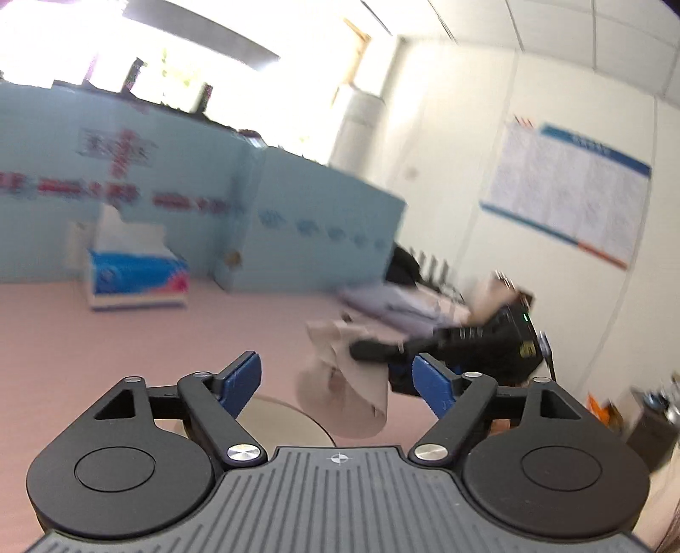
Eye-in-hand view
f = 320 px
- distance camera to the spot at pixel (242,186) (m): 0.5
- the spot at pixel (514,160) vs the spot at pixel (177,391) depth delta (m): 1.9
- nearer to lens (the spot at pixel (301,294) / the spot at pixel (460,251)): spot at pixel (301,294)
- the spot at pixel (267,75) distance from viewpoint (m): 2.4
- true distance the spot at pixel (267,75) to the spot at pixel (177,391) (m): 3.1
